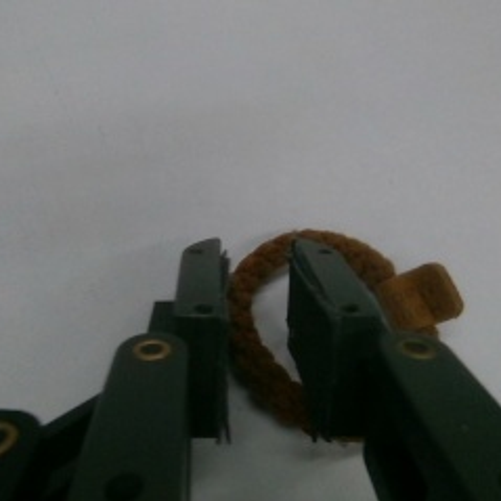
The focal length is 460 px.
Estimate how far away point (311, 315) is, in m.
0.081
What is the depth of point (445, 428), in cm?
5.3
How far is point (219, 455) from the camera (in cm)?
9.9
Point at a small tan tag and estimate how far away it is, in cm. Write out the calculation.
Pixel: (418, 296)
Endpoints: (408, 271), (430, 325)
Span in pixels = sqrt((430 - 408)**2 + (325 - 271)**2) = 58 px
Physical span ~ 1.4 cm
Distance = focal length * physical span / span in pixels = 460 * 1.4 / 58 = 11.1 cm
